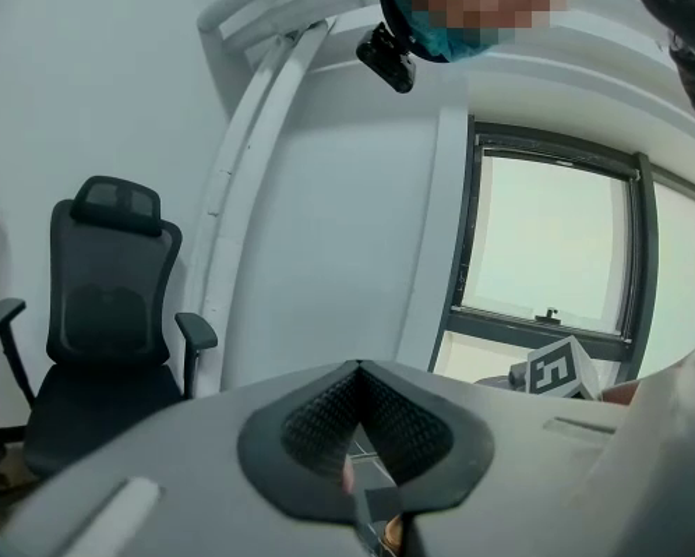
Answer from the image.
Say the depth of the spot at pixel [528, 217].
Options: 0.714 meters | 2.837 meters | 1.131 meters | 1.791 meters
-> 0.714 meters
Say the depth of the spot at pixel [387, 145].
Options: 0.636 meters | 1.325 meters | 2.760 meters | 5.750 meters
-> 0.636 meters
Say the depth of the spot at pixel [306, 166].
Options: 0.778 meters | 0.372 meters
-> 0.778 meters
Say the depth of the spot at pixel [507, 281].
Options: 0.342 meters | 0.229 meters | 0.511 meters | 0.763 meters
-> 0.763 meters
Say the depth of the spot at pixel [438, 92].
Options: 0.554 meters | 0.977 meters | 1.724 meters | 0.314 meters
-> 0.554 meters
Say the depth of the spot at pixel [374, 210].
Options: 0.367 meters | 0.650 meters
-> 0.650 meters
